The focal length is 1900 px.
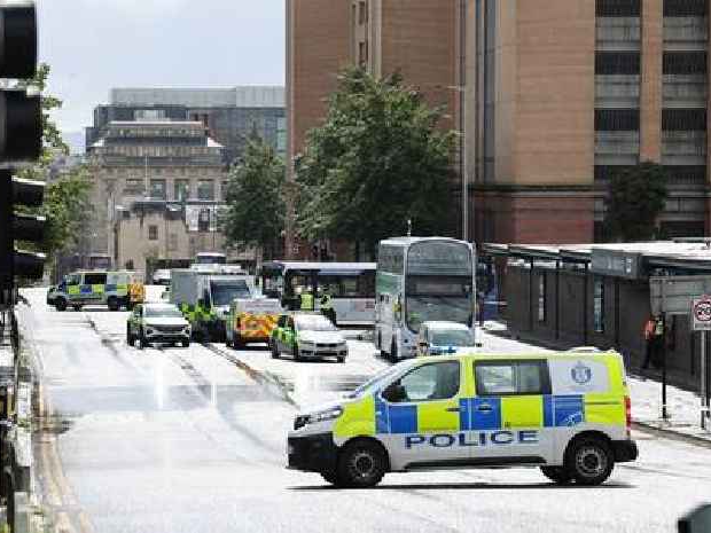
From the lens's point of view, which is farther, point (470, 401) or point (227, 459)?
point (227, 459)

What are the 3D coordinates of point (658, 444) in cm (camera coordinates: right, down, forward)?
(532, 312, 3326)

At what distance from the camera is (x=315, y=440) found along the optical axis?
78.4ft

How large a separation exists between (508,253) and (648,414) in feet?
96.5

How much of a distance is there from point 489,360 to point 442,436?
44.5 inches

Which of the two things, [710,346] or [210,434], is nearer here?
[210,434]

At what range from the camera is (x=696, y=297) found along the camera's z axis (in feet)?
119

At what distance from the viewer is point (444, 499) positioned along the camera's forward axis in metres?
22.5

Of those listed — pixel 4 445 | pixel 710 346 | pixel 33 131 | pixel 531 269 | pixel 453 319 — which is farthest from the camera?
pixel 531 269

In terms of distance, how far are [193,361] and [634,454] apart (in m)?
36.2

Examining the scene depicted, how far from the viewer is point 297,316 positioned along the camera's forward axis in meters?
60.3

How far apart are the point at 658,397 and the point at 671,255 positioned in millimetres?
5637

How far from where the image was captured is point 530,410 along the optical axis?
78.3 ft

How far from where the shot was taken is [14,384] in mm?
42585

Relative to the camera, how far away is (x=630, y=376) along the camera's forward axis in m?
50.6

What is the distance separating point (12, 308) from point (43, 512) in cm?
3564

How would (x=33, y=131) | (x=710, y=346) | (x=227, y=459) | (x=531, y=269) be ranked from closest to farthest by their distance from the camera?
(x=33, y=131)
(x=227, y=459)
(x=710, y=346)
(x=531, y=269)

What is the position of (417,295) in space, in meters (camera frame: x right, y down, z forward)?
(1.86, 0.85, 56.50)

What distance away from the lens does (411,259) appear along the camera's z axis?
56.6 metres

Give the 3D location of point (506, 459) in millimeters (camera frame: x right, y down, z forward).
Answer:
(1895, 2421, 23846)

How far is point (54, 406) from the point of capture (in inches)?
1650

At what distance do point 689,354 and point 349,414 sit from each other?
26691 millimetres

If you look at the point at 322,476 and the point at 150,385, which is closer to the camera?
the point at 322,476
